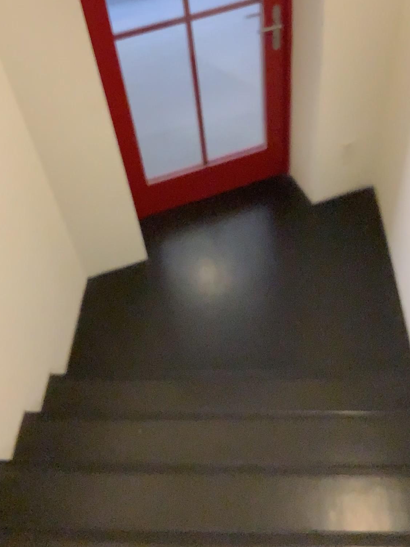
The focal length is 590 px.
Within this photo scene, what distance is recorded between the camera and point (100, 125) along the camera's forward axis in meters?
2.61

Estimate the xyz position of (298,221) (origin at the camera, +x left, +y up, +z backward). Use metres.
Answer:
(-0.55, 0.30, -3.41)

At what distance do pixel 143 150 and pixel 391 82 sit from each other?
1741 mm

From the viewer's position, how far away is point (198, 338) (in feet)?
9.64

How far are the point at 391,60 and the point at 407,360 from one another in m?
1.45

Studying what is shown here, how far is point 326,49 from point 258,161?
35.1 inches

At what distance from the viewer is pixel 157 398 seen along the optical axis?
2.53m

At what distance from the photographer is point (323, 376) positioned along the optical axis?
102 inches

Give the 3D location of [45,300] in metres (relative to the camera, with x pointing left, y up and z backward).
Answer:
(0.73, -0.12, -2.68)

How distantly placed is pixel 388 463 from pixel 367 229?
1603 millimetres

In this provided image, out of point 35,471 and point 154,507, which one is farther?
point 35,471

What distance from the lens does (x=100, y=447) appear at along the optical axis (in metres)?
2.20

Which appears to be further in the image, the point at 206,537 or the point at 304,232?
the point at 304,232

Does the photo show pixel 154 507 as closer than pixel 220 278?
Yes

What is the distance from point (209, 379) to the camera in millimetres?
2666

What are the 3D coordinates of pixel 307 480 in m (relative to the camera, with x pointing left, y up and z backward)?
(-0.34, -0.69, -1.97)

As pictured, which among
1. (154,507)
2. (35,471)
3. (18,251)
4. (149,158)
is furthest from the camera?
(149,158)

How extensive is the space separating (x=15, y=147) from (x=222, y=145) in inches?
69.2

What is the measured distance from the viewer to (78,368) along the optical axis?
9.25ft

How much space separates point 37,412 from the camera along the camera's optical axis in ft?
8.19

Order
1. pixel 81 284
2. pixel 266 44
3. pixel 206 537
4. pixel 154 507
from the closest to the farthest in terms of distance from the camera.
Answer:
pixel 206 537, pixel 154 507, pixel 266 44, pixel 81 284

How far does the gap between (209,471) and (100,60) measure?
5.64 feet

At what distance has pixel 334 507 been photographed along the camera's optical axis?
72.7 inches
